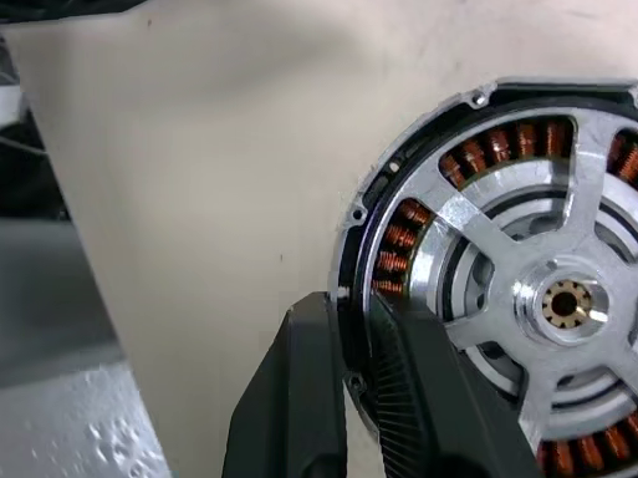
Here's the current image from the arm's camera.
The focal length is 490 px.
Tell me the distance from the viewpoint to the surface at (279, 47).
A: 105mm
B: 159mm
B

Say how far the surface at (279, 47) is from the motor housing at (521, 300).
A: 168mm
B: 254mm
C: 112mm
C

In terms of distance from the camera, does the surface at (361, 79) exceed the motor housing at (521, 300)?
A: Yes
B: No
A

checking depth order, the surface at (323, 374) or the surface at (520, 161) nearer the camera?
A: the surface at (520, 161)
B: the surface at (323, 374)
B

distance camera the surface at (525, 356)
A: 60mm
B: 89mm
B

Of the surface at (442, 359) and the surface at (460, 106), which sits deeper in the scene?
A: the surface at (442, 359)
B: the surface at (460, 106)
B

